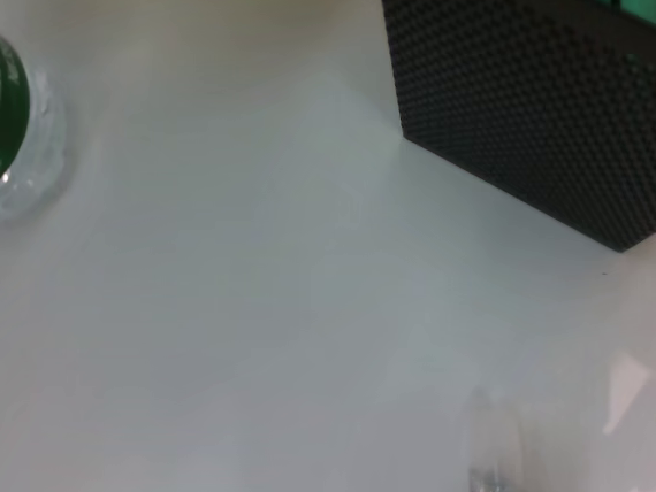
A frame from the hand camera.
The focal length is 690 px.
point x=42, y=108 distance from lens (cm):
21
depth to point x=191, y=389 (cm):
21
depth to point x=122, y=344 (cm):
21
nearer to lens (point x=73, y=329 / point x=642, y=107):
point x=642, y=107
